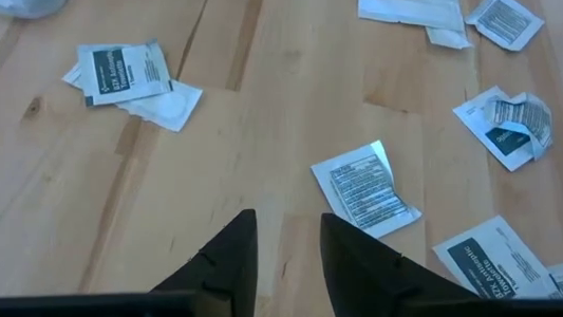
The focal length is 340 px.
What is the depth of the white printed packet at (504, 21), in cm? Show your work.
Physical size ≈ 5.0 cm
Endpoints: (480, 4), (529, 38)
Size in the image = √((529 - 480)² + (38 - 4)²) = 60 px
Depth = focal length · physical size / size in the image = 340 · 5.0 / 60 = 28.3 cm
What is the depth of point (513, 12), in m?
0.296
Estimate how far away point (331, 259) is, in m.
0.094
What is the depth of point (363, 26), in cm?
27.6
